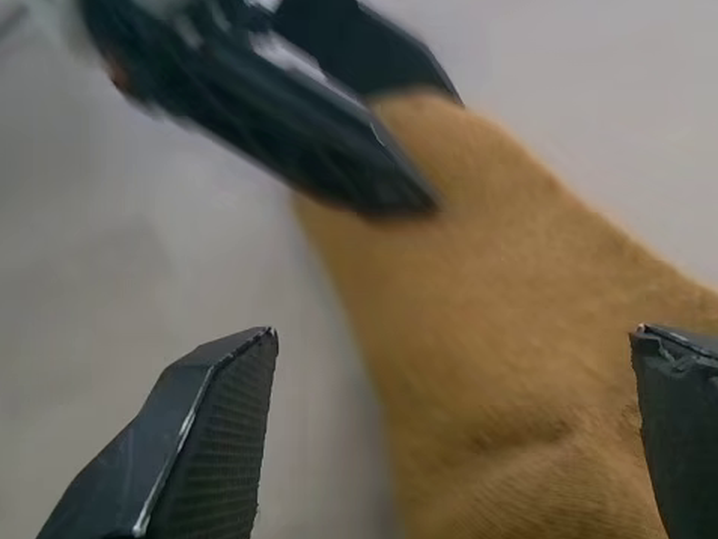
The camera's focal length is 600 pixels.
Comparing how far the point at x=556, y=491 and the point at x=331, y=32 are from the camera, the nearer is the point at x=556, y=491.
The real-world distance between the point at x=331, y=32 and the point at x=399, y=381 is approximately 11.7 centimetres.
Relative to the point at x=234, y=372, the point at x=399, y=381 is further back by 4.9 centimetres.
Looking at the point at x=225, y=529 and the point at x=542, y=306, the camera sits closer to the point at x=225, y=529.
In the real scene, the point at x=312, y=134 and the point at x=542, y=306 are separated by 6.9 centimetres, point to point.
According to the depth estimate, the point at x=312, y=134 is 14.5 centimetres from the camera.
